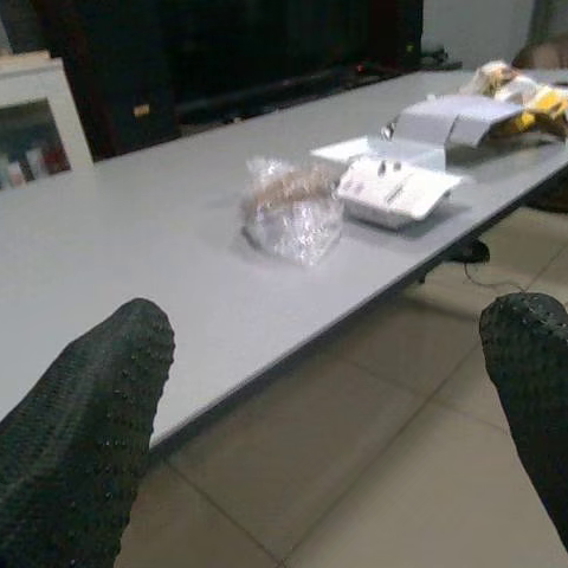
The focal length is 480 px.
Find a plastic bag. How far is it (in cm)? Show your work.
Position in the image: (291, 207)
Edge pixels: (242, 206), (342, 219)
Span in the image = √((342 - 242)² + (219 - 206)²) = 101 px
True span ≈ 10.0 cm
Distance = focal length × true span / span in the image = 480 × 10.0 / 101 = 47.5 cm
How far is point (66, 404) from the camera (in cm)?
6.4
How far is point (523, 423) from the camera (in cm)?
8.5
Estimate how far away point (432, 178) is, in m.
0.453
